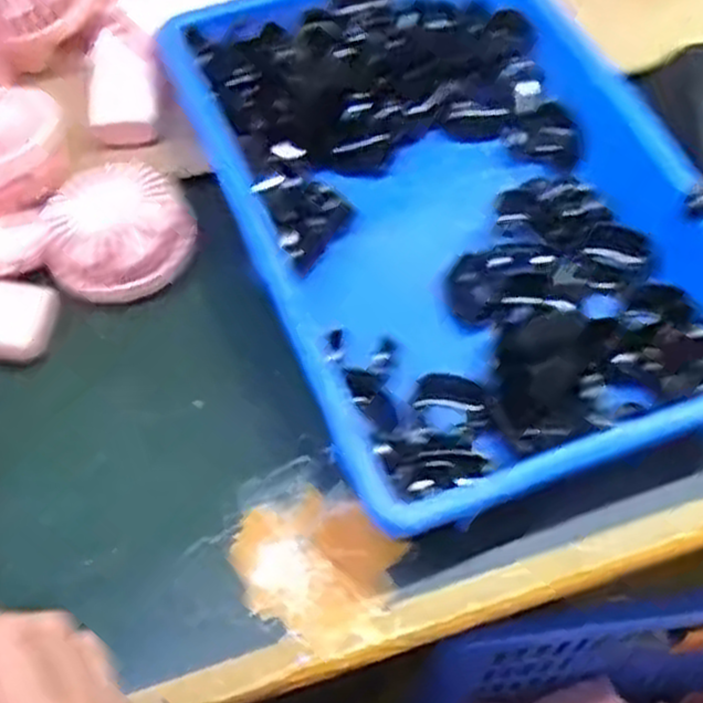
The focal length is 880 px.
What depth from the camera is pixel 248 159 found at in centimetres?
54.0

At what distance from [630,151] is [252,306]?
243mm

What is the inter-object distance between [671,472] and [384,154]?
26.1 cm

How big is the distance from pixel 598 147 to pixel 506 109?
0.066 m

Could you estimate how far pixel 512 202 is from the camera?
1.765ft

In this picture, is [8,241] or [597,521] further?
[8,241]

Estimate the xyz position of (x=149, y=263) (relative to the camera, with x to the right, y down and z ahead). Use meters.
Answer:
(-0.122, -0.053, 0.530)

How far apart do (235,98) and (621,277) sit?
0.258 metres

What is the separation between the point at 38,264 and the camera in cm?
53.8

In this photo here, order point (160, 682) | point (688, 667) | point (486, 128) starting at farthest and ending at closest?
point (688, 667), point (486, 128), point (160, 682)

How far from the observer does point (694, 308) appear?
1.628 feet

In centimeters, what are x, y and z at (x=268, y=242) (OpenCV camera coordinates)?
(-4.9, -6.4, 52.1)

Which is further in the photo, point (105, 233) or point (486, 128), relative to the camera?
point (486, 128)

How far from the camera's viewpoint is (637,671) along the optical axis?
2.939ft

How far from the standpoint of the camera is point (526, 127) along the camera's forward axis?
0.585 metres

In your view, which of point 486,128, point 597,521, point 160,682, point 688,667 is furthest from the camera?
point 688,667

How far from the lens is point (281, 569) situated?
44.3 centimetres

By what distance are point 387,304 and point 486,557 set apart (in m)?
0.158

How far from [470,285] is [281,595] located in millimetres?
214

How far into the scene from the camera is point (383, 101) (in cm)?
57.5

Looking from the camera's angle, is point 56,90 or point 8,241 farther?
point 56,90

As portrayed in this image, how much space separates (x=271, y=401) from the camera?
0.493m

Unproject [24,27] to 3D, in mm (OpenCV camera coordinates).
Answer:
(-222, -220, 598)
